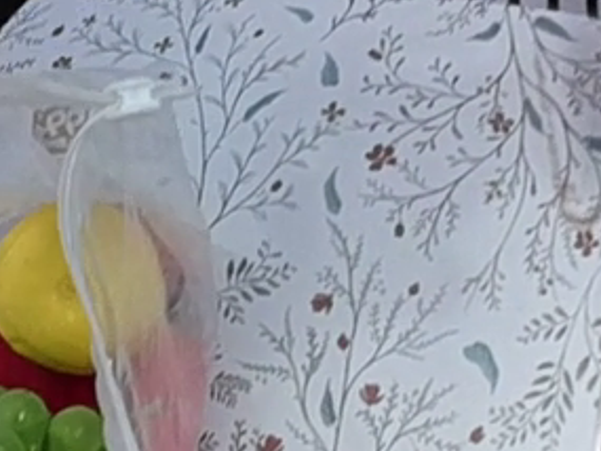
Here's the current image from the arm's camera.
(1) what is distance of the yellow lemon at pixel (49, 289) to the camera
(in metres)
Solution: Looks like 0.256 metres.
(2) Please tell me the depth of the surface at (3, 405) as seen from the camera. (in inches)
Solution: Estimated at 9.9 inches.
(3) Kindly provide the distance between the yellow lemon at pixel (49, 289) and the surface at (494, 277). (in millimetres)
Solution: Estimated: 230 millimetres.
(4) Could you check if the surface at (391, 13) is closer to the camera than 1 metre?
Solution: yes
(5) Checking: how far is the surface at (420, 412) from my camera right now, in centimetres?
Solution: Close to 34.4 centimetres.
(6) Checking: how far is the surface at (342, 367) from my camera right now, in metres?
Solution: Looks like 0.361 metres.
